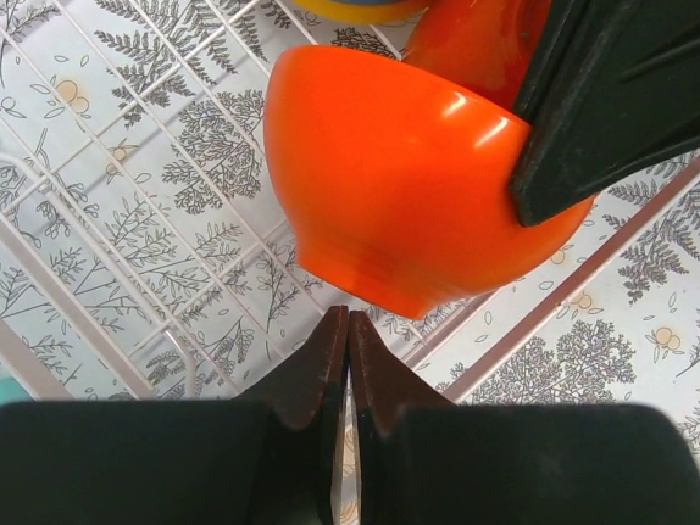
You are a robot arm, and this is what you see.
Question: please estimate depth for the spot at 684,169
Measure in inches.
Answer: 11 inches from the camera.

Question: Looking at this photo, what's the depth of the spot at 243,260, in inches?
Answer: Looks like 10 inches.

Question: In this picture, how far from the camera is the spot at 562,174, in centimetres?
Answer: Looks like 11 centimetres.

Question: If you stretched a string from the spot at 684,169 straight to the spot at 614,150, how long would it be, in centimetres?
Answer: Somewhere around 22 centimetres.

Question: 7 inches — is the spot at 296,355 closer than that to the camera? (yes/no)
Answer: yes

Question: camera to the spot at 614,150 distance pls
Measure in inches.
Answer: That's 4 inches.

